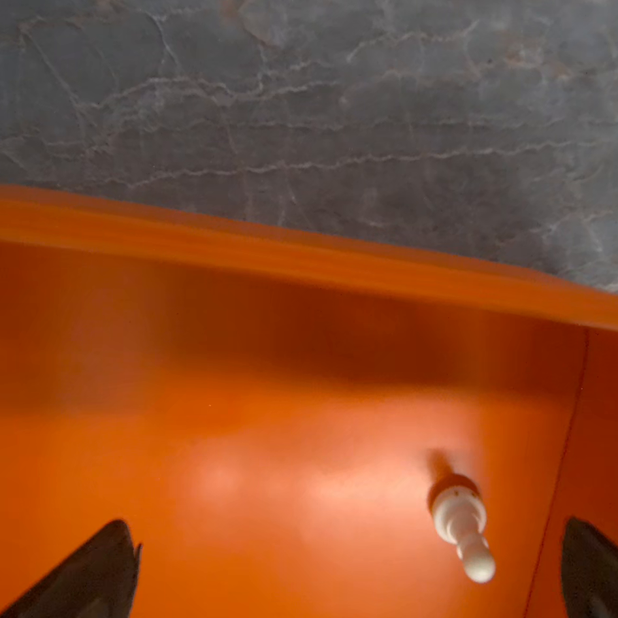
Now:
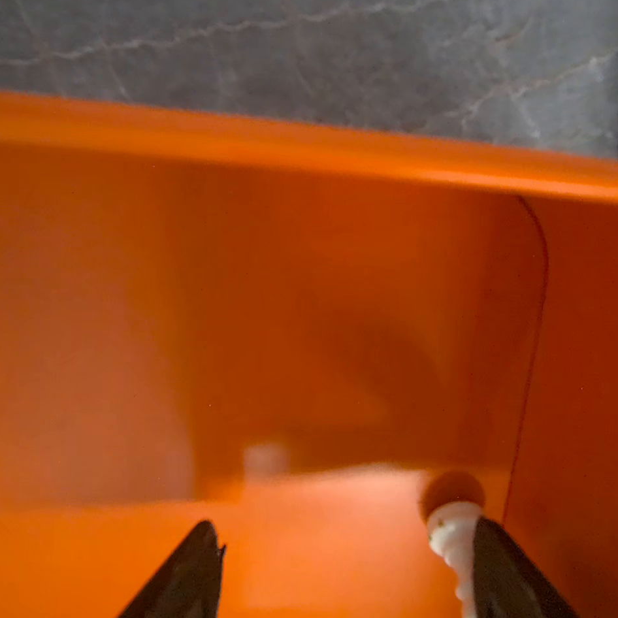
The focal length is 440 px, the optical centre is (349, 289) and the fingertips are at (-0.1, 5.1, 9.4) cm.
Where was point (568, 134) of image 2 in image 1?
out of view
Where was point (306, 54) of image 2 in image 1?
[430, 180]
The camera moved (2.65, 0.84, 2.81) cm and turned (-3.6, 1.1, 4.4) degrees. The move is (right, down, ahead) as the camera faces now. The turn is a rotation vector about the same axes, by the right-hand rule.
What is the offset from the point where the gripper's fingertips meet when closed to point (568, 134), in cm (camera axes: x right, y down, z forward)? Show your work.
Same point in image 1: out of view, so can't triangulate
Depth by eye ≈ 9.8 cm
Right of the camera ≈ 4.9 cm
Down from the camera ≈ -3.2 cm
Offset = (right, down, depth) - fingertips = (4.9, -3.2, 9.8) - (-0.1, 5.1, 9.4) = (5.0, -8.3, 0.4) cm
If I closed now, would that point be between the fingertips? no
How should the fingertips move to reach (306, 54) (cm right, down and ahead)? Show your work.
Same point in image 1: (430, 180)
Lens distortion: small
Corrected for the turn = (430, 180) rotated by (3.6, -1.1, -4.4) degrees = (413, 145)
Parallax in x = 413 - 306 = 107 px
Pixels from centre = 413 - 349 = 64 px
Depth = (focal length · move right - pixels from centre · move ahead) / parallax = (440 · 2.65 - 64 · 2.81) / 107 = (1166 - 179.84) / 107 = 986.16 / 107 = 9.2 cm
Right of the camera ≈ -0.9 cm
Down from the camera ≈ -4.6 cm
Offset = (right, down, depth) - fingertips = (-0.9, -4.6, 9.2) - (-0.1, 5.1, 9.4) = (-0.8, -9.7, -0.2) cm
If I closed now, would that point be between the fingertips? no
